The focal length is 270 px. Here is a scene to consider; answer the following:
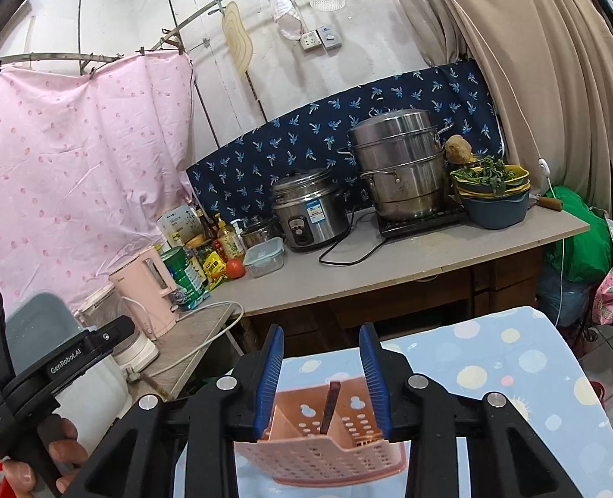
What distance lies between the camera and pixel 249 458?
0.236 metres

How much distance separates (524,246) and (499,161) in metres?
0.226

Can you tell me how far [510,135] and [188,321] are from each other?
1.303 metres

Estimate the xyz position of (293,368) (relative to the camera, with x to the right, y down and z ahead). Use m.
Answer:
(-0.028, 0.233, 0.487)

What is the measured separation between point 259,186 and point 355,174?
0.435 metres

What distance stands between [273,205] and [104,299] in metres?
0.647

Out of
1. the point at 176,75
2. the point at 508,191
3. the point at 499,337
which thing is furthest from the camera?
the point at 176,75

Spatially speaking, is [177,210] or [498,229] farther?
[177,210]

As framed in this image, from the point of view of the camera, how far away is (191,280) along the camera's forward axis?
85.9 cm

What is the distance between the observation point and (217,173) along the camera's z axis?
1.207m

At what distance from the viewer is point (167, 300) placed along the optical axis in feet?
2.418

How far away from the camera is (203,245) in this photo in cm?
106.5

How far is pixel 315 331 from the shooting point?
0.840 meters

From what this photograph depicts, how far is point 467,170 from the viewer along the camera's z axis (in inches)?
25.79

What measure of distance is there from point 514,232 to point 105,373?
3.311 ft

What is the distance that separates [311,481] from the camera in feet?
0.786

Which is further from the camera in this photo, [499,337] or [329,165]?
[329,165]

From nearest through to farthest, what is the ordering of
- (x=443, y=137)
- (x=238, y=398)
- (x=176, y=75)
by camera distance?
(x=238, y=398), (x=443, y=137), (x=176, y=75)

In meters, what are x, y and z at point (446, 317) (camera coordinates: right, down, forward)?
(0.502, 0.240, 0.842)

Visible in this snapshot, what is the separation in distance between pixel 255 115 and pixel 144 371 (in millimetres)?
1138

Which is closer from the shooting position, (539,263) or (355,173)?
(539,263)

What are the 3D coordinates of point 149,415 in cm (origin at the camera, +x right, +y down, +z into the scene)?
(-4.7, 4.7, 5.7)

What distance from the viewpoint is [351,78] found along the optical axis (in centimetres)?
101.3
